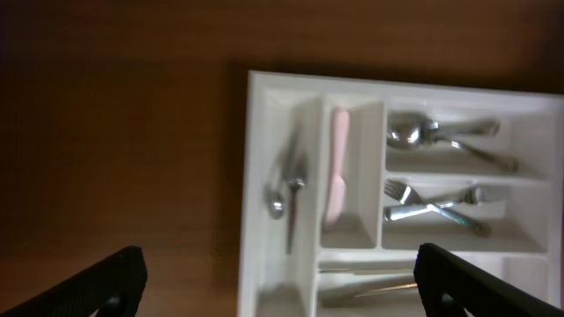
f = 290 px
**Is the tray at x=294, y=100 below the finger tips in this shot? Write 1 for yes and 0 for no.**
0

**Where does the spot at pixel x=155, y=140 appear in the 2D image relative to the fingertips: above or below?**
above

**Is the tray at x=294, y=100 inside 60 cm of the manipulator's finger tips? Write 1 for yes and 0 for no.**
1

